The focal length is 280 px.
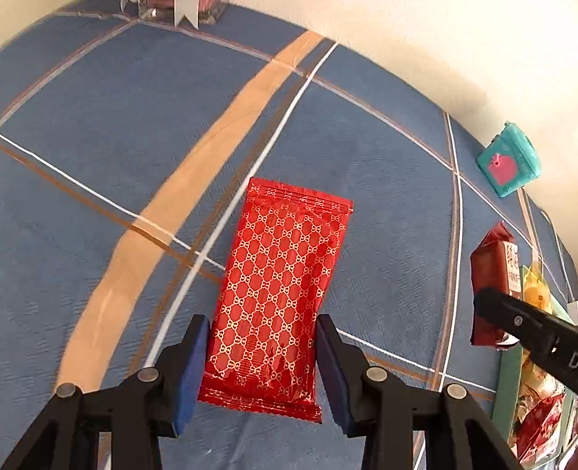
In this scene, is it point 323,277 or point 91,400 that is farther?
point 323,277

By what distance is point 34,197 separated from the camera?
5.05 inches

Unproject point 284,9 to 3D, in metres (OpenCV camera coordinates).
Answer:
(0.004, -0.338, 0.321)

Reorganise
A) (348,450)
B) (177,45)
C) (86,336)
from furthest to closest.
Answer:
(177,45) → (348,450) → (86,336)

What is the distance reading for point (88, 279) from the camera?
12.6 centimetres

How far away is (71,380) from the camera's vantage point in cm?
10.0

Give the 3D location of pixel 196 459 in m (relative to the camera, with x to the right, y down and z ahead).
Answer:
(-0.045, 0.119, 0.107)

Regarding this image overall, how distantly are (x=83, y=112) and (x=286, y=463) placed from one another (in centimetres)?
28.9

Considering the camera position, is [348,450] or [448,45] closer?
[348,450]

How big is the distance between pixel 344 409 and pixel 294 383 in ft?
0.140

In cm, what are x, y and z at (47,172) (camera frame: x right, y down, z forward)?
(-16.5, -4.7, 13.8)

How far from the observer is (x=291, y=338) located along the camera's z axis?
11.5 centimetres

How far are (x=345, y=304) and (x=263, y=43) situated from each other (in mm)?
296

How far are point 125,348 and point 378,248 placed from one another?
0.179 m

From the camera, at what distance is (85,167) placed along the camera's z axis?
15.0 cm

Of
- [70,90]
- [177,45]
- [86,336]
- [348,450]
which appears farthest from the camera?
[177,45]

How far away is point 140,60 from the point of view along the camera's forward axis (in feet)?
0.682

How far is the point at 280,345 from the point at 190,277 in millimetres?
67

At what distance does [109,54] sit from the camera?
0.660 ft

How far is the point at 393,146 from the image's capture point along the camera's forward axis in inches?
10.28

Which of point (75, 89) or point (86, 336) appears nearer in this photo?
point (86, 336)

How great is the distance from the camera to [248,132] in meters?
0.205

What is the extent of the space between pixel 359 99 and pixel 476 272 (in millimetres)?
219
